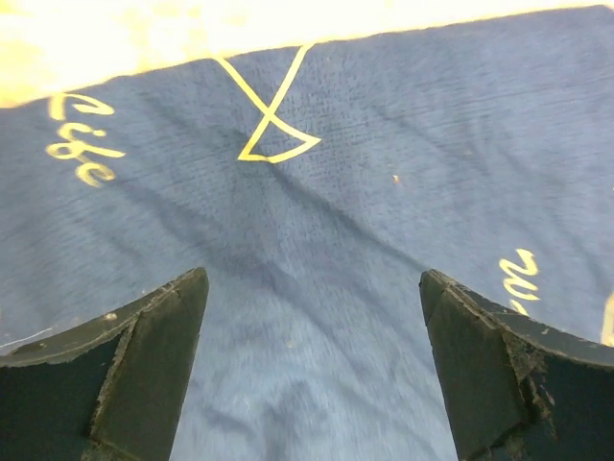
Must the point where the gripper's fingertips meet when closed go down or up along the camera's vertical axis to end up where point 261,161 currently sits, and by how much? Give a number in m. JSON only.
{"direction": "up", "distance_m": 0.057}

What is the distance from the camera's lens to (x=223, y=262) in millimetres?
211

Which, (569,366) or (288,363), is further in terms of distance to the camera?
(288,363)

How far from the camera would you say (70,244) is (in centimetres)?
19.4

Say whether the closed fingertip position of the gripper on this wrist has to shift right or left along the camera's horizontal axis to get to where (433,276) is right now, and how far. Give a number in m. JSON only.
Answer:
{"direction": "right", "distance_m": 0.047}

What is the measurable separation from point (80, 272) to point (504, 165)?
262mm

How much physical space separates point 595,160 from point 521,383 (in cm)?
26.5

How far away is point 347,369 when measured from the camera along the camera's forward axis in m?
0.225

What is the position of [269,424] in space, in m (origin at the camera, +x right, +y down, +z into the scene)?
(-0.018, 0.115, 0.218)

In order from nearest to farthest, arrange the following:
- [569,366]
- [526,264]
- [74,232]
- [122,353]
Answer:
[569,366]
[122,353]
[74,232]
[526,264]

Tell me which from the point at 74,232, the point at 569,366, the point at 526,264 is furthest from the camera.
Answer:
the point at 526,264

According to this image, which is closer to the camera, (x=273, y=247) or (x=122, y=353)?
(x=122, y=353)

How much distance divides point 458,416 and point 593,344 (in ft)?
0.156

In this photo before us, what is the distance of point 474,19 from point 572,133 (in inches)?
4.22

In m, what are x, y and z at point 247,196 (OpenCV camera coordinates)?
(-0.029, -0.019, 0.210)

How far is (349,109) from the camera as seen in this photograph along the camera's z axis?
22.0cm

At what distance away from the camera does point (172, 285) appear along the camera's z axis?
0.405 feet

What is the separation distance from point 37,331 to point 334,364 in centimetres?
16.2

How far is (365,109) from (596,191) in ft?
0.592

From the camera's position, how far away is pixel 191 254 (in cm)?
20.7

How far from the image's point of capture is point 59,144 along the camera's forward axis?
189 mm

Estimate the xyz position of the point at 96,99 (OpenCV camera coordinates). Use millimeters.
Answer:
(-105, -68, 193)

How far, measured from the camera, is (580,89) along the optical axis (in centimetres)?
26.2

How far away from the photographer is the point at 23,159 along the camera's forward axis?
187mm

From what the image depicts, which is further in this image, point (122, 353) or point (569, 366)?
point (122, 353)

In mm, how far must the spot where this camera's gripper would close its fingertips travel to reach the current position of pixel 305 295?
73

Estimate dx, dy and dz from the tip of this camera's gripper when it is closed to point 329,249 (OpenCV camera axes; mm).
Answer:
(16, -8, 72)
